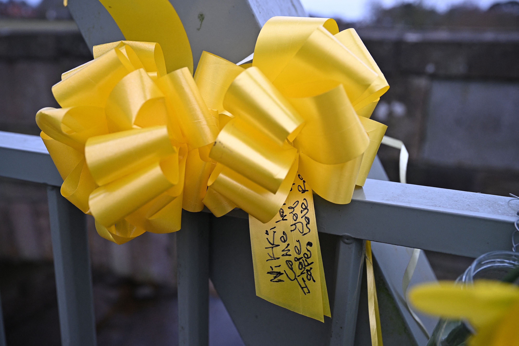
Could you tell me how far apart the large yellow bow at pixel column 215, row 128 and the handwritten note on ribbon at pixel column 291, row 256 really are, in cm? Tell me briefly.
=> Just about 12.2 cm.
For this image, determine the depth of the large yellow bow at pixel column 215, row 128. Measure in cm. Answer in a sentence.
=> That's 38.4 cm.
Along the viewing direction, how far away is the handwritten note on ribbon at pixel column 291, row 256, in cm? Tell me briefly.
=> 40.0 cm.
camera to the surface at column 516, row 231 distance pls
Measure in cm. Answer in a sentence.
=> It's roughly 35.6 cm from the lens.
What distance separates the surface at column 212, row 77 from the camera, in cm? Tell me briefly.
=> 40.0 cm from the camera.
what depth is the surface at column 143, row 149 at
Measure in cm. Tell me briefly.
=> 34.9 cm from the camera.
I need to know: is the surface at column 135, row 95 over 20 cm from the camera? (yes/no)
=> yes
